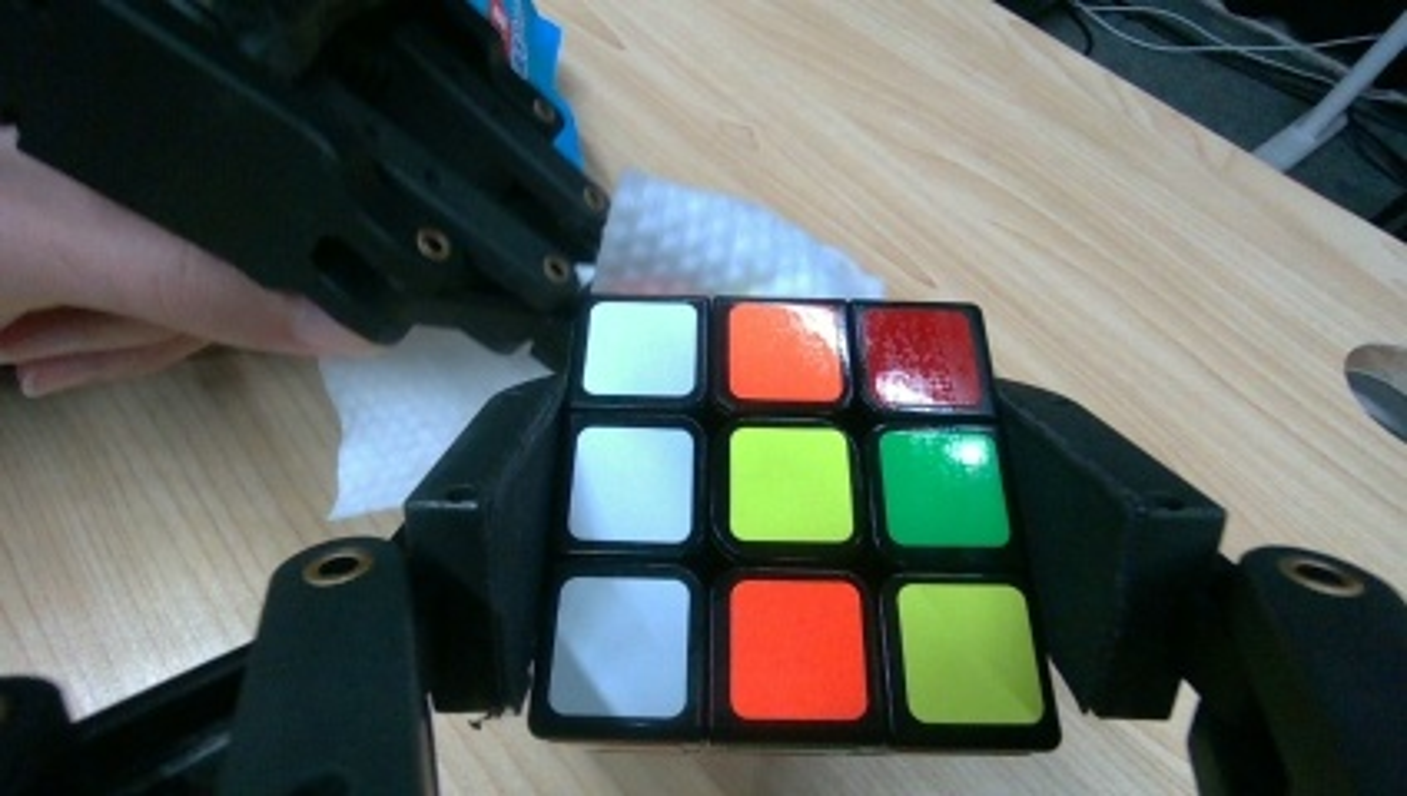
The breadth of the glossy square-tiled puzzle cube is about 4.9 cm.
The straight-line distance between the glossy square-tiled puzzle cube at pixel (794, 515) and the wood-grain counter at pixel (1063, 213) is 26.6 cm.
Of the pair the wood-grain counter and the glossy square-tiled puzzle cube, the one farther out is the wood-grain counter.
